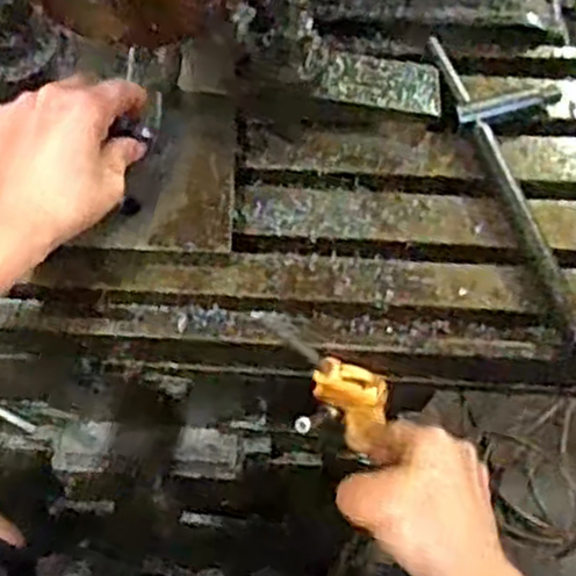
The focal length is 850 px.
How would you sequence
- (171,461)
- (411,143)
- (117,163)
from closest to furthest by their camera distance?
(117,163), (411,143), (171,461)

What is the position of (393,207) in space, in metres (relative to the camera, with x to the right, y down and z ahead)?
(0.066, -0.050, 0.569)

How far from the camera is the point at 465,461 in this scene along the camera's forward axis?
48.8 centimetres

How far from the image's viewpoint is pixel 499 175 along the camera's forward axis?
571 millimetres

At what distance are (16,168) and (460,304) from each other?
0.275 metres

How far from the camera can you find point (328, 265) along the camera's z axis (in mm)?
540

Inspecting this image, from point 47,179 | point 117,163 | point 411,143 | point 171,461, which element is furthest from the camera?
point 171,461

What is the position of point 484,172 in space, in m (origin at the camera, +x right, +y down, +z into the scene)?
(0.125, -0.072, 0.576)

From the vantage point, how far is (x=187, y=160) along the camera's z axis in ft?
1.792

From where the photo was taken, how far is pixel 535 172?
58.2 centimetres

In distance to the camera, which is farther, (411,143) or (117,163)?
(411,143)

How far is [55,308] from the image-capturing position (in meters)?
0.532

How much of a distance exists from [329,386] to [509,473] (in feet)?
3.197

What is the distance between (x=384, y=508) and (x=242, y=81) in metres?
0.276

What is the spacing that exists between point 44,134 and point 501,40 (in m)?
0.340

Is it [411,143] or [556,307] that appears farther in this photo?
[411,143]

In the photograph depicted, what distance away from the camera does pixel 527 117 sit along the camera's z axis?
601mm

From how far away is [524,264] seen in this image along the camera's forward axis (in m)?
0.549

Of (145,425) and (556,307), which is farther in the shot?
(145,425)

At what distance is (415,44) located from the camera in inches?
24.70

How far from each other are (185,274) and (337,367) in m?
0.111

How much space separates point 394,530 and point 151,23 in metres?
0.291

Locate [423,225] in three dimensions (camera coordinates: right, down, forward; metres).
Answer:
(0.085, -0.038, 0.563)
